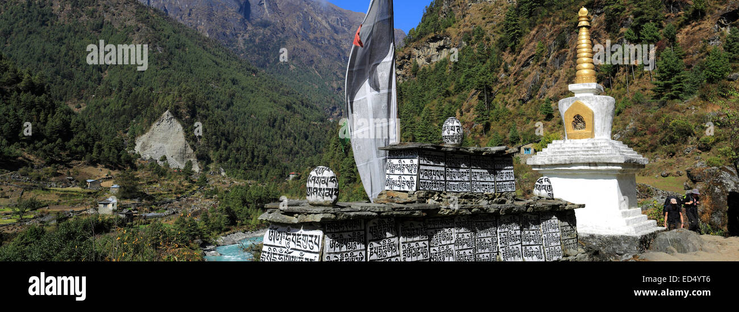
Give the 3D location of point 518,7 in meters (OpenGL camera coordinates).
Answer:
(24.06, 23.97, -66.44)

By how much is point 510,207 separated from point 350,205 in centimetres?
314

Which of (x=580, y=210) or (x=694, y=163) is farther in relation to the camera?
(x=694, y=163)

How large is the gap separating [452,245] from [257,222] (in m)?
50.3

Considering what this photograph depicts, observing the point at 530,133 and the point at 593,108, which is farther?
the point at 530,133

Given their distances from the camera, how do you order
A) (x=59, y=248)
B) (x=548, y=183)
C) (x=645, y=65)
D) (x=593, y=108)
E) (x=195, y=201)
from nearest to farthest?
(x=548, y=183)
(x=593, y=108)
(x=59, y=248)
(x=645, y=65)
(x=195, y=201)

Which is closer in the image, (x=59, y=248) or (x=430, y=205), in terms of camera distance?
(x=430, y=205)

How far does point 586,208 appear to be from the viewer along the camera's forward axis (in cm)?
1102

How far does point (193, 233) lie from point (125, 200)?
106 feet

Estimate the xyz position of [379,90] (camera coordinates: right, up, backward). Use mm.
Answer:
(287, 1878, -11844)

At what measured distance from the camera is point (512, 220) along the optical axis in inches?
329

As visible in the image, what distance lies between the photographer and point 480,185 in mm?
8391

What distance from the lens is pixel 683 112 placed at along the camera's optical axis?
30031 millimetres

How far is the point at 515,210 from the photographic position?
26.5 ft

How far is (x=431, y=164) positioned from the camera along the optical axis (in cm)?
760

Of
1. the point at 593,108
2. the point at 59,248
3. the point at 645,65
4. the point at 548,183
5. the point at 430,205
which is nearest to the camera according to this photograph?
the point at 430,205

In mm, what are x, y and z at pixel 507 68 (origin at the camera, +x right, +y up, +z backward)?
(20645, 13153, -61469)

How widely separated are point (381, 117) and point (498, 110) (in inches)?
1780

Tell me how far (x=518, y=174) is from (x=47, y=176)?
78.5m

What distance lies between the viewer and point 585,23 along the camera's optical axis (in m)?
12.9

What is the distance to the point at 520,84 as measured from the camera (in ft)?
186

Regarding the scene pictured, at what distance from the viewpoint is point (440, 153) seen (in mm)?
7719

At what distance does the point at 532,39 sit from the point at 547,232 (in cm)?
5804
